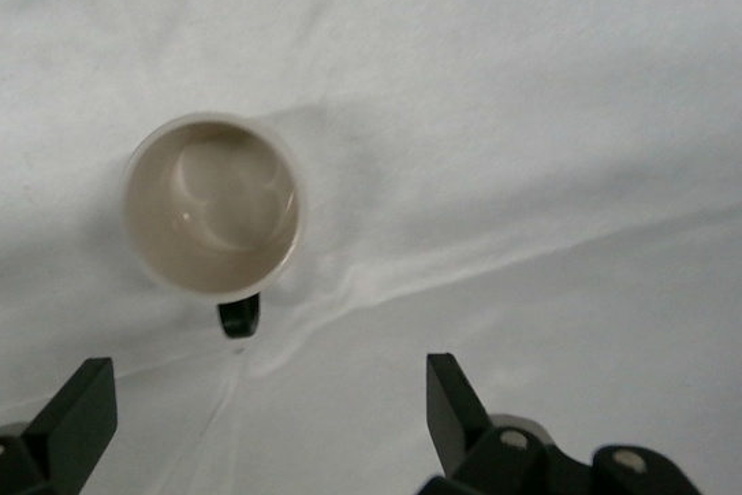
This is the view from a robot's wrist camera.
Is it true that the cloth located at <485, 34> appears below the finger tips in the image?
No

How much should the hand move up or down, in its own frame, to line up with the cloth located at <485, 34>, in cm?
12.6cm up

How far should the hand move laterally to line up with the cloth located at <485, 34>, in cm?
12.7cm to the right

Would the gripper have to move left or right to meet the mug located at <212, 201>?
Left

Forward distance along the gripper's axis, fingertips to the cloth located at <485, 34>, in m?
0.191m

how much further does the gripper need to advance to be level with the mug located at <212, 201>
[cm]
18.0cm

